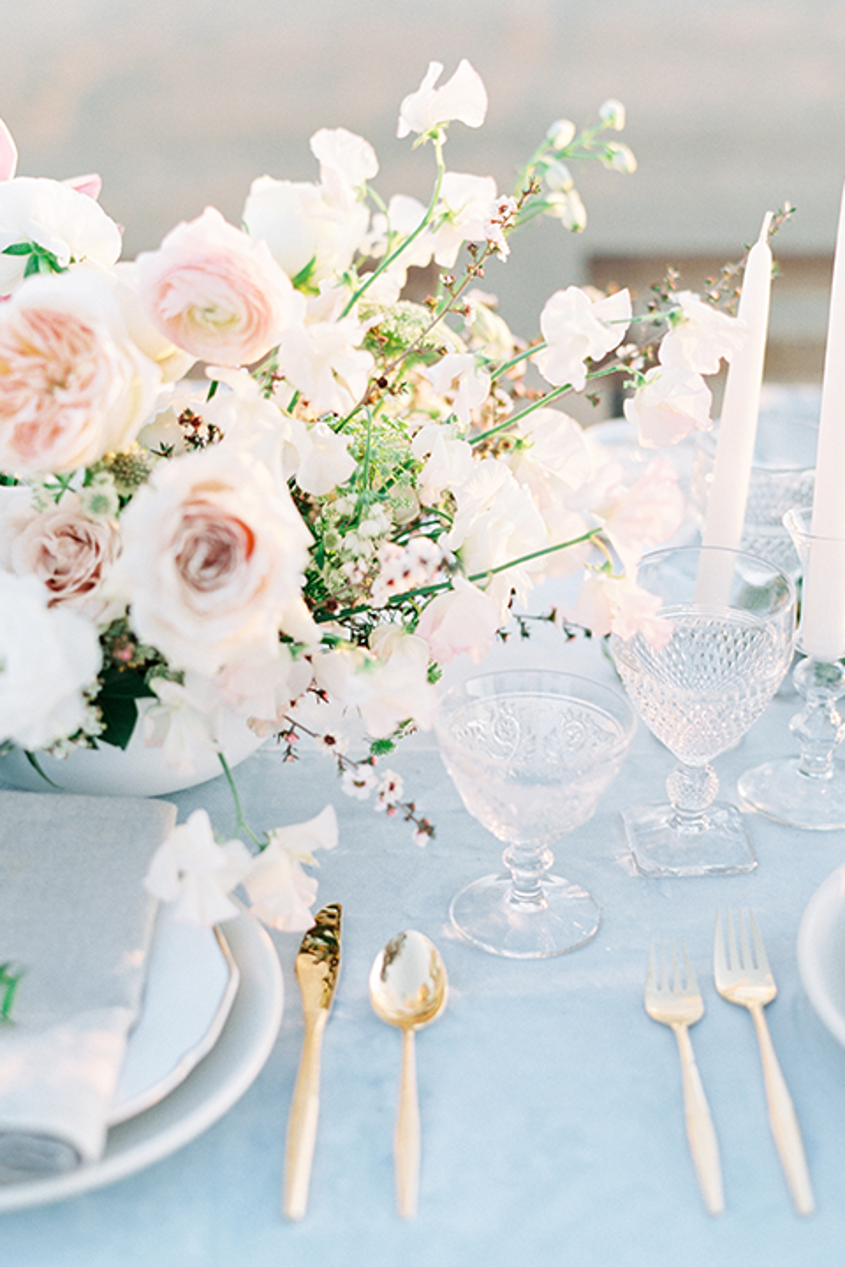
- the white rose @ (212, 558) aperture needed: 97 mm
